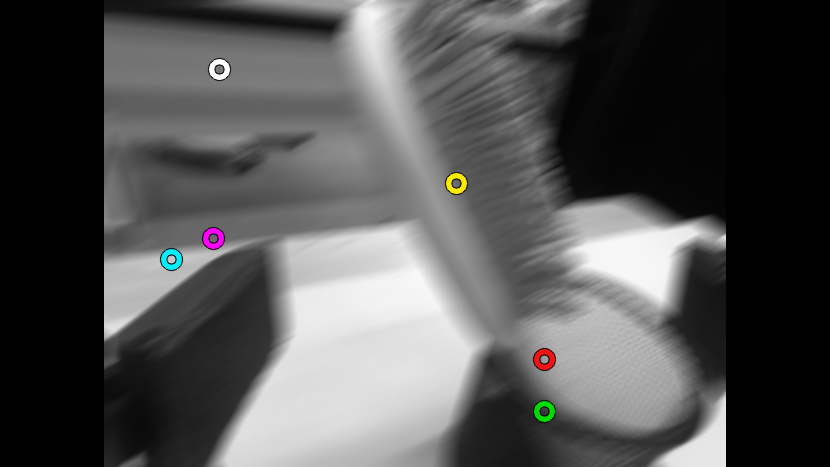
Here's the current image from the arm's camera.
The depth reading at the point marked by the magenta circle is 135 cm.
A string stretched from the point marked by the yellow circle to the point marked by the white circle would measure 123 cm.
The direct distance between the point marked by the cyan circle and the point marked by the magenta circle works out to 109 cm.
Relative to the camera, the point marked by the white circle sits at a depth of 113 cm.
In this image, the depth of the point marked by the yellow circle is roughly 11 cm.
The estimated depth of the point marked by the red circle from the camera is 15 cm.
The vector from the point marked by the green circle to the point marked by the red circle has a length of 2 cm.
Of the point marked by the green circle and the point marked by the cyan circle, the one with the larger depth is the point marked by the cyan circle.
